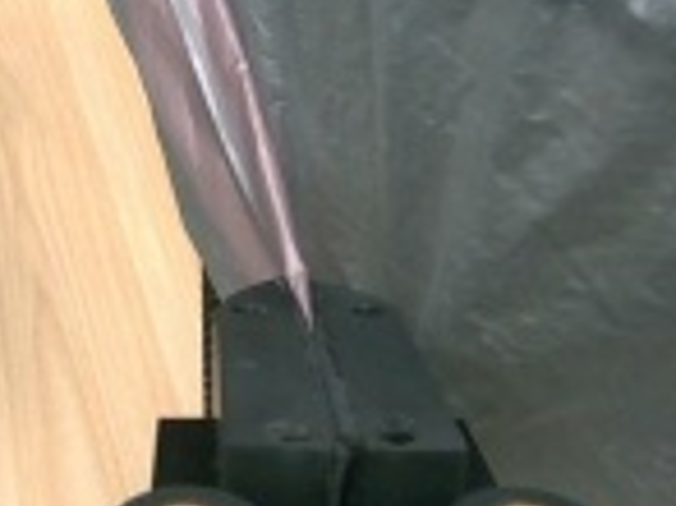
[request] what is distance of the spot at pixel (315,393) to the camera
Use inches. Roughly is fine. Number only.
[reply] 4
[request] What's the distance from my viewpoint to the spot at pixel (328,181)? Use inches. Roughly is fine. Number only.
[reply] 5
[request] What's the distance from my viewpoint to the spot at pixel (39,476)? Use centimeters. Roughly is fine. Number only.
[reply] 33
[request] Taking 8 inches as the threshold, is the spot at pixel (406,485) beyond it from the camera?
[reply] Nope
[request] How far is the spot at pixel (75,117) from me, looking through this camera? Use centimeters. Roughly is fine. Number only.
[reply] 45
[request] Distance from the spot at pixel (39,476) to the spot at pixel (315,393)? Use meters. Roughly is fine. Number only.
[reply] 0.27
